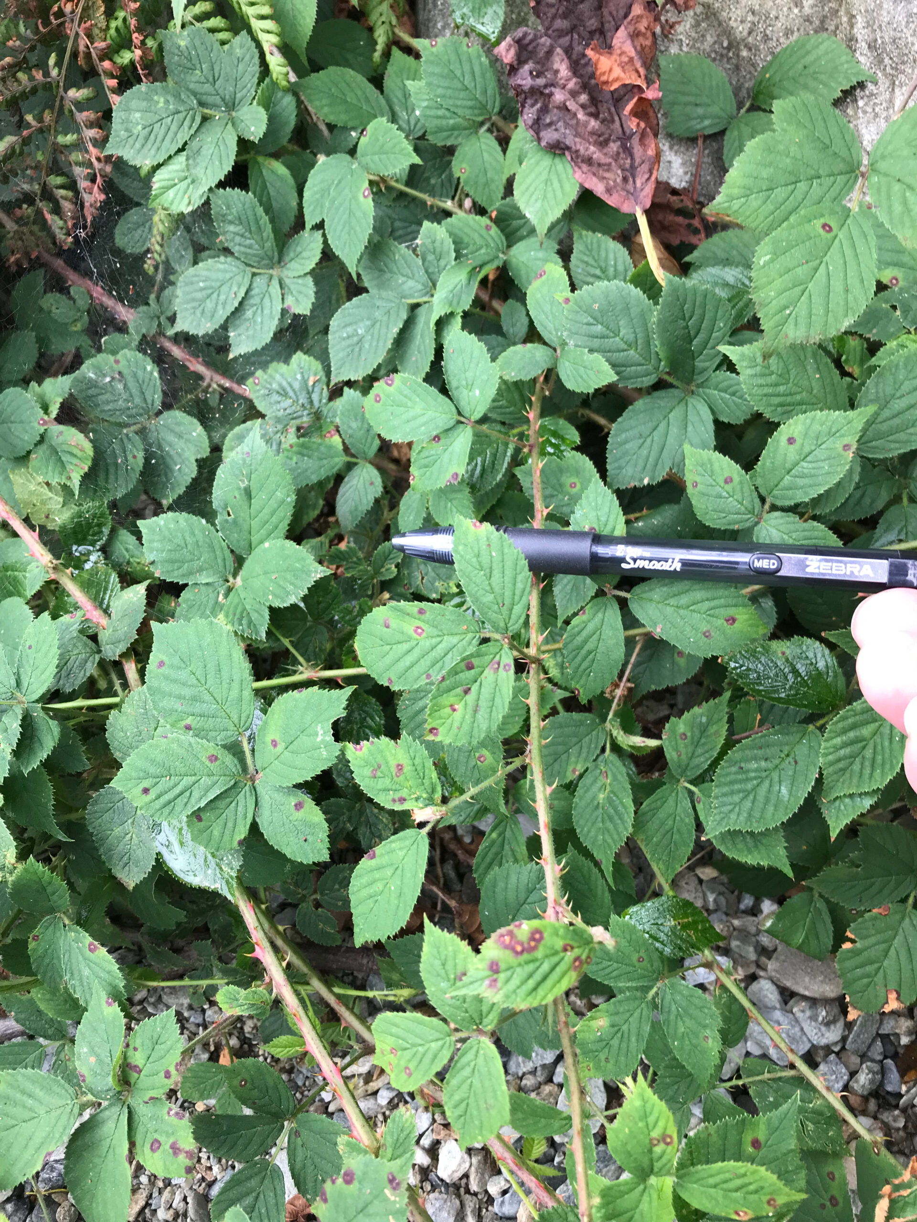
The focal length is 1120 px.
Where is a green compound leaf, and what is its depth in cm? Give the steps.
Pixel: (793, 165)
Edge pixels: (729, 215), (846, 121)
Apparent size = sqrt((846 - 729)^2 + (215 - 121)^2) = 150 px
Actual size ≈ 3.3 cm
Depth = focal length * actual size / apparent size = 1120 * 3.3 / 150 = 24.6 cm
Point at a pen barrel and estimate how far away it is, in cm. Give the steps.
Pixel: (753, 562)
Edge pixels: (592, 553), (915, 572)
Apparent size = sqrt((915 - 592)^2 + (572 - 553)^2) = 324 px
Actual size ≈ 7.3 cm
Depth = focal length * actual size / apparent size = 1120 * 7.3 / 324 = 25.2 cm
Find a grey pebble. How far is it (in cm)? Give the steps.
Pixel: (805, 974)
Edge pixels: (771, 959), (843, 990)
Apparent size = sqrt((843 - 771)^2 + (990 - 959)^2) = 78 px
Actual size ≈ 2.2 cm
Depth = focal length * actual size / apparent size = 1120 * 2.2 / 78 = 31.6 cm
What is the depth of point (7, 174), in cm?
34.7
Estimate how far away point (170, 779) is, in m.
0.251
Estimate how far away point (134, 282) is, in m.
0.360
